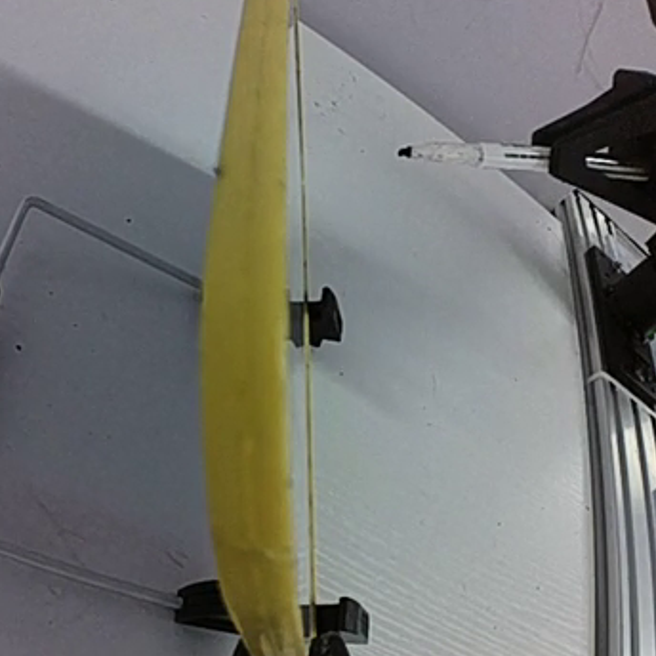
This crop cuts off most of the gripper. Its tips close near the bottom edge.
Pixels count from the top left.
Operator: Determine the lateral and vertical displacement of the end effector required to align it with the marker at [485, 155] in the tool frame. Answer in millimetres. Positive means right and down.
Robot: (70, -45)
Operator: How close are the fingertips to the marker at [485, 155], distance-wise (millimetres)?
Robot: 195
